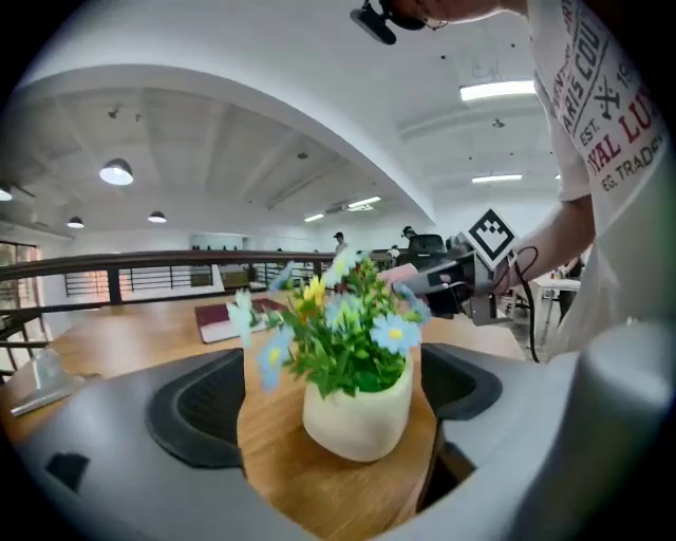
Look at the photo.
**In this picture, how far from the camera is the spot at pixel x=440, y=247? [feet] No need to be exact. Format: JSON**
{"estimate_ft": 4}

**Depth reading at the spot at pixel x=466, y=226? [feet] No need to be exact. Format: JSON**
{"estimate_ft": 12}

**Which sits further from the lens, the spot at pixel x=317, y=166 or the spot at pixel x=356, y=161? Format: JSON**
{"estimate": "spot at pixel x=317, y=166"}

